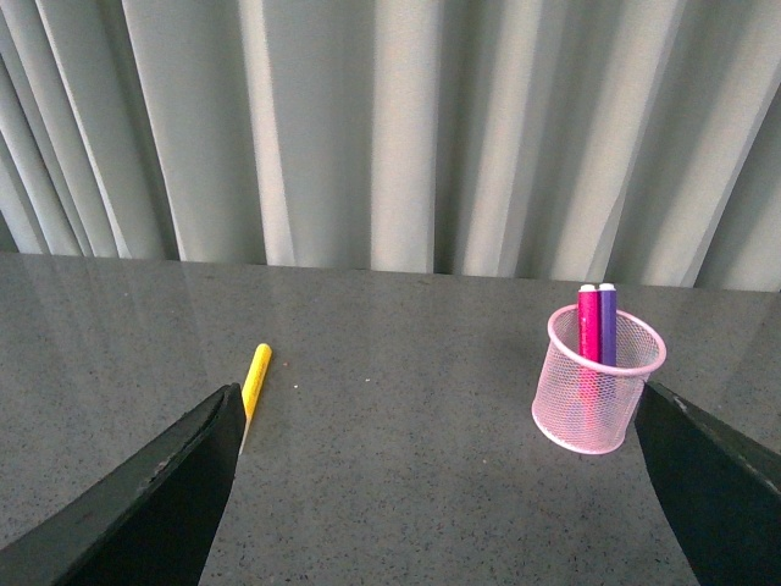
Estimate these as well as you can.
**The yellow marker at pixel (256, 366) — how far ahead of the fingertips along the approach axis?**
298 mm

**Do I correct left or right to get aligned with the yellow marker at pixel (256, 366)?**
left

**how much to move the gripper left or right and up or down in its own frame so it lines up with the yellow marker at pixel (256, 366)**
left 137 mm, down 222 mm

